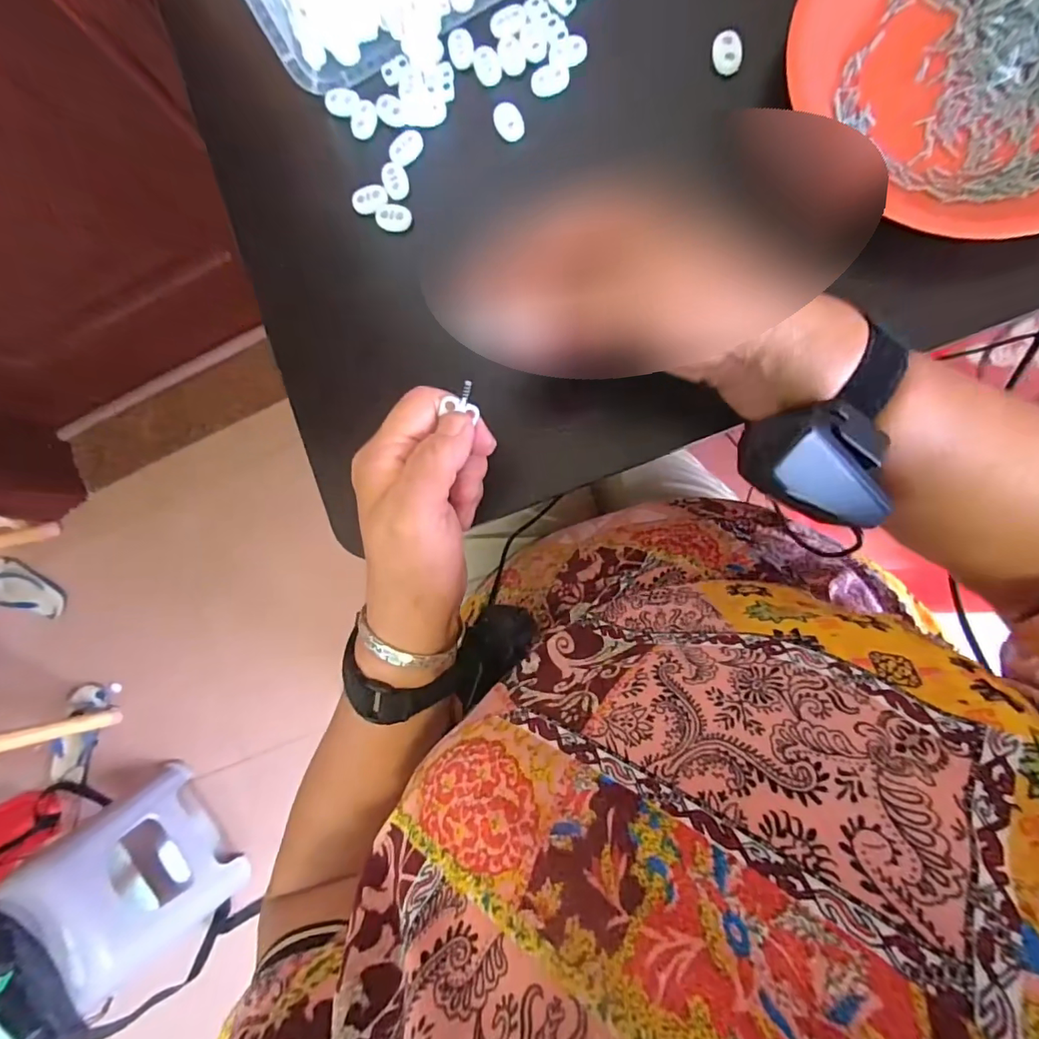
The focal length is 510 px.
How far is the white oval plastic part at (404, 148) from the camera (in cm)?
32.1
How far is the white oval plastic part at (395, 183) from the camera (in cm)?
32.2
